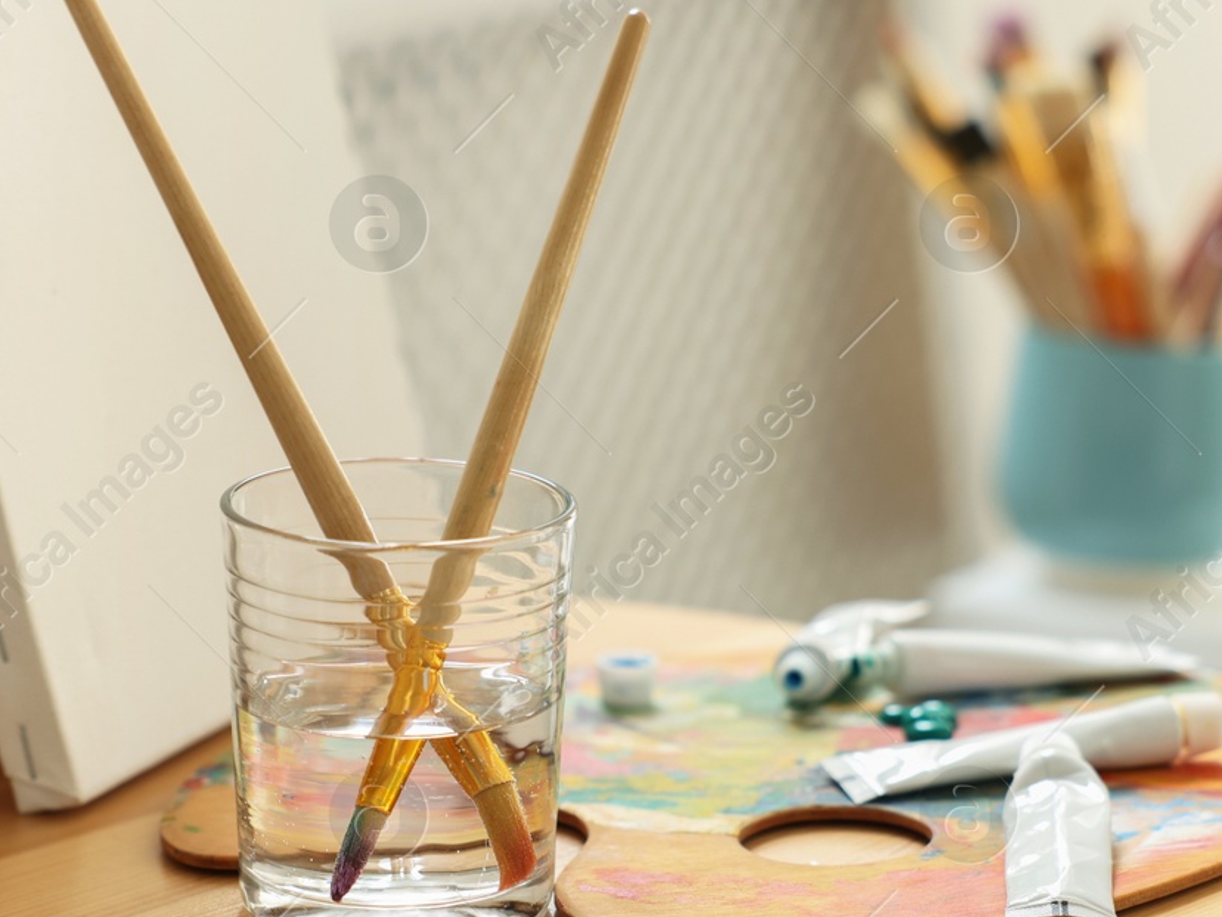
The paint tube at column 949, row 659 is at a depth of 0.802 m.
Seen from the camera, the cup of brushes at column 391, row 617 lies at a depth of 0.667 m.
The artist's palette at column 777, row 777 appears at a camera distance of 0.756 m.
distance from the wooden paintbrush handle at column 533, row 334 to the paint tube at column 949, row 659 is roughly 0.174 m
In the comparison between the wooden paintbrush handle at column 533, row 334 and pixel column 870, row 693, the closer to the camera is the wooden paintbrush handle at column 533, row 334.
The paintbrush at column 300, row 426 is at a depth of 0.674 m.
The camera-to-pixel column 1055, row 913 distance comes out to 0.668 m.
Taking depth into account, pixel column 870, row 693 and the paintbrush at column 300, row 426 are 0.198 m apart.
